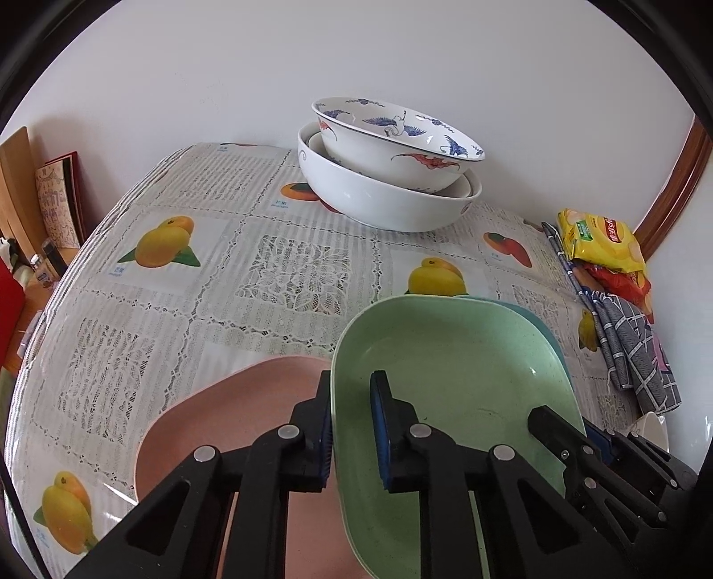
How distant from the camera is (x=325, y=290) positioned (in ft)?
0.669

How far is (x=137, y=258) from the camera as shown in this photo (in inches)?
7.16

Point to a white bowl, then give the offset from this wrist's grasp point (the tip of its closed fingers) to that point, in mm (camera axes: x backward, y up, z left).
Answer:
[383, 200], offset (-72, 121, -25)

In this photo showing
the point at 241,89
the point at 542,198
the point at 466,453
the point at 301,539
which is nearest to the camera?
the point at 466,453

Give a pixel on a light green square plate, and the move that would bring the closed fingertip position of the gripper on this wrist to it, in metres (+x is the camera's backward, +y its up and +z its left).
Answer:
(450, 382), offset (-0.008, -0.004, -0.054)

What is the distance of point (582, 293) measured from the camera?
0.301 meters

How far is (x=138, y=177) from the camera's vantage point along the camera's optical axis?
0.341m

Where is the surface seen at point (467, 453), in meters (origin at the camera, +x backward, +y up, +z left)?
(-0.071, -0.044, -0.035)

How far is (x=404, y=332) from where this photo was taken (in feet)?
0.471

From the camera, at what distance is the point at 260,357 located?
0.536 feet

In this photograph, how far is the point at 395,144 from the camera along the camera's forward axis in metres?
0.177

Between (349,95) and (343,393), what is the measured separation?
0.365m

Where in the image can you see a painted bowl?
[392,138]

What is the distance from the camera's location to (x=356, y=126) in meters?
0.279

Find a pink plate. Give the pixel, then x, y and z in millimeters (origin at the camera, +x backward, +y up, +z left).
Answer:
(232,422), at (-128, -60, 64)

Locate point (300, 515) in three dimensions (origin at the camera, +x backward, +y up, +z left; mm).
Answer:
(-112, -106, 27)

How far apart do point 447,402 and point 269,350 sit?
0.110 meters

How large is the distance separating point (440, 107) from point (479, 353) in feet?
1.118

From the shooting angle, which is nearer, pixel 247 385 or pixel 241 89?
pixel 247 385

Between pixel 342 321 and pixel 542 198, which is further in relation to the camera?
pixel 542 198
